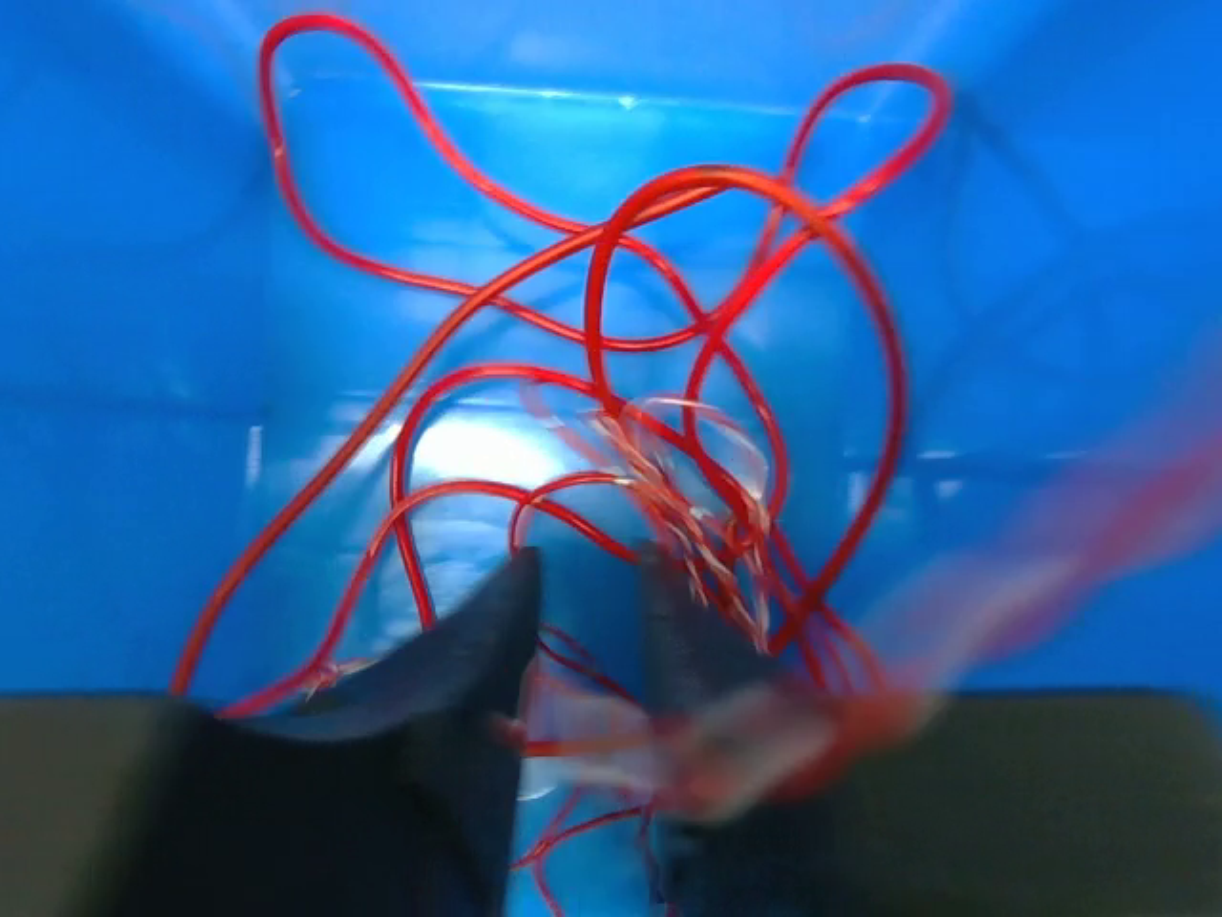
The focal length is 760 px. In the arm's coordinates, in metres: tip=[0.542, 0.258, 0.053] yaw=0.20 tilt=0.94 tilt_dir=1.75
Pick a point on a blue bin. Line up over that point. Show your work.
Blue bin: at (115, 287)
Going straight down, the gripper lands at: (589, 558)
Gap right in the picture ≈ -0.070 m
Gap up in the picture ≈ 0.045 m
Picture right, in the arm's axes = (cos(yaw), sin(yaw)) = (cos(0.20), sin(0.20)) = (0.980, 0.199)
Picture up, in the arm's axes = (-sin(yaw), cos(yaw)) = (-0.199, 0.980)
Move = gap right × picture right + gap up × picture up = -0.070 × (0.980, 0.199) + 0.045 × (-0.199, 0.980) = (-0.078, 0.030) m
Goal = tip + move = (0.542, 0.258) + (-0.078, 0.030) = (0.464, 0.288) m
Length of the move = √((-0.078)² + 0.030²) = 0.084 m
Lined up already (within 0.02 m)? 0.084 ≥ 0.02, so no
